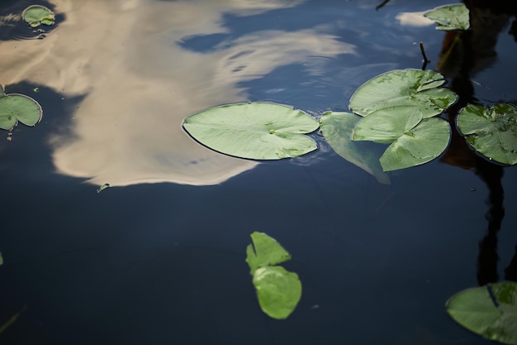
Need to know how long the green lily pad located at (254, 130) is before moving on. Answer in mm. Number only.
Answer:
228
Okay, the green lily pad located at (254, 130) versus the clump of leaves located at (272, 276): which one's closer to the camera?
Answer:
clump of leaves
Based on this photo, what's the distance between the clump of leaves located at (272, 276) and the green lily pad located at (254, 130), in mm? Number only.
Answer:
279
